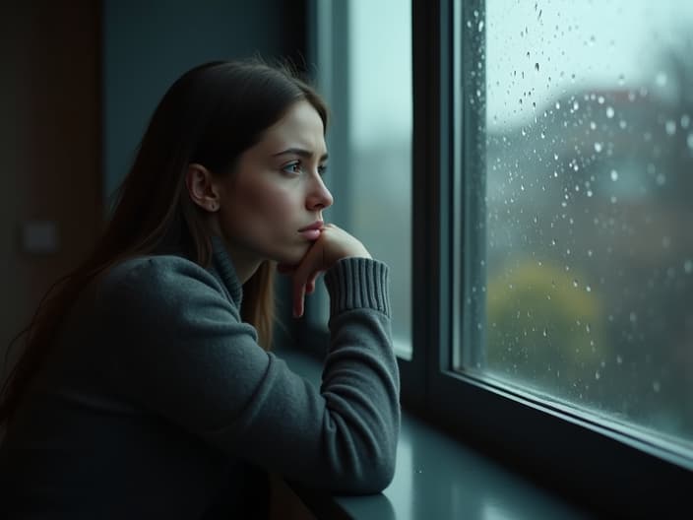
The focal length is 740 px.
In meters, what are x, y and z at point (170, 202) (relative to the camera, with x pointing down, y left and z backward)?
(-0.08, 0.25, -1.04)

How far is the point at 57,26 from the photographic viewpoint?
7.53 feet

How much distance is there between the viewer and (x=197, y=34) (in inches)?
85.4

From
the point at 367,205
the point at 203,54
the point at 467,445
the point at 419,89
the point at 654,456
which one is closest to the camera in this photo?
the point at 654,456

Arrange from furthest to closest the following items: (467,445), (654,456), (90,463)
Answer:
(467,445) > (90,463) > (654,456)

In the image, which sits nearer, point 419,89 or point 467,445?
point 467,445

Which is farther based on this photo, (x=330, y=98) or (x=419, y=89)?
(x=330, y=98)

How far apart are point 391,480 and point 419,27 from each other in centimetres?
82

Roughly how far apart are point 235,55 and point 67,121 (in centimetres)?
58

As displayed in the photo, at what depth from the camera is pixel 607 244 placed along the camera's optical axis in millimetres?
859

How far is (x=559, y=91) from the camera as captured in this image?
0.97 metres

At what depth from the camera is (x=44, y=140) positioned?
7.54 ft

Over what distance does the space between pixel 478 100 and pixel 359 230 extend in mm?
705

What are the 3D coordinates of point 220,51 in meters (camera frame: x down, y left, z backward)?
(-0.62, 0.37, -2.20)

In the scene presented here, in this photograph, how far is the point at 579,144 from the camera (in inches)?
35.9

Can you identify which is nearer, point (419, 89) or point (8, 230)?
point (419, 89)

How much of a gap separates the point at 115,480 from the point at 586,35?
2.63 ft

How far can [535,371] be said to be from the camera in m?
1.05

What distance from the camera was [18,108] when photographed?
7.44ft

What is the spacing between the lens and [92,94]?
7.63 ft

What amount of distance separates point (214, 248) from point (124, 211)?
0.15m

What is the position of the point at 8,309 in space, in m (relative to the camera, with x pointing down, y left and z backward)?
(0.15, 1.05, -2.29)

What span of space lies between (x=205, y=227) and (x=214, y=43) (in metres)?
1.27
